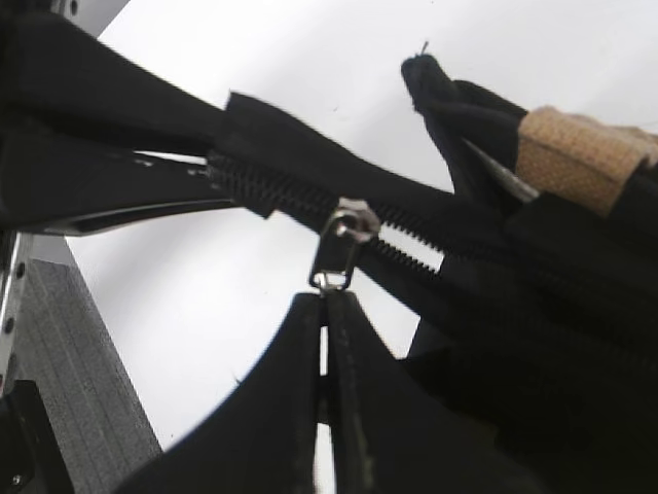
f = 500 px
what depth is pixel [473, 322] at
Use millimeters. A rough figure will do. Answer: approx. 115 millimetres
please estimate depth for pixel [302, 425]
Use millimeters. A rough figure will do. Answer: approx. 69 millimetres
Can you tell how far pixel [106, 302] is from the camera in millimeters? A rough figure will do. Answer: approx. 433 millimetres
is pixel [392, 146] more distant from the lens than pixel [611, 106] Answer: yes
